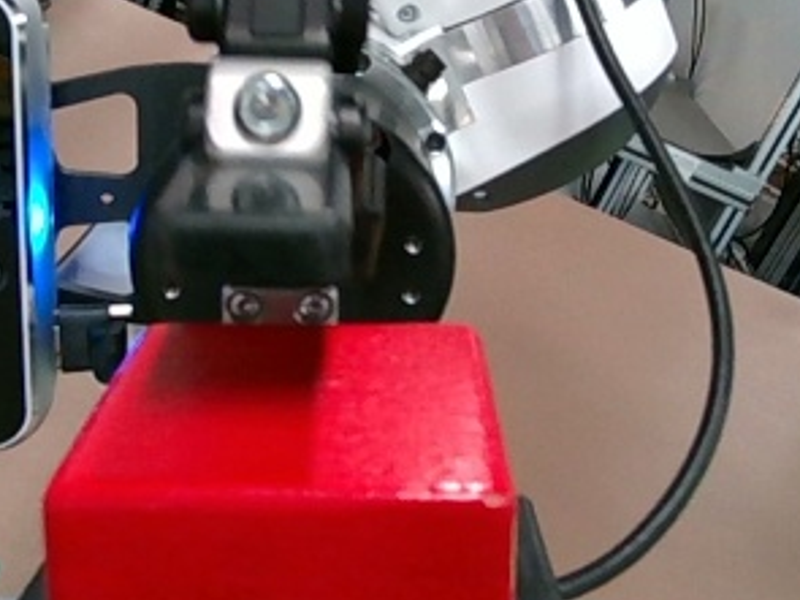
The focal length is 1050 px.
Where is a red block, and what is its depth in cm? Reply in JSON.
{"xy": [283, 500], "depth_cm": 10.8}
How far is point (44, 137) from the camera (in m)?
0.237
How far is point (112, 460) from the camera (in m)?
0.115
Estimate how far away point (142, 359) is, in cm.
13.9
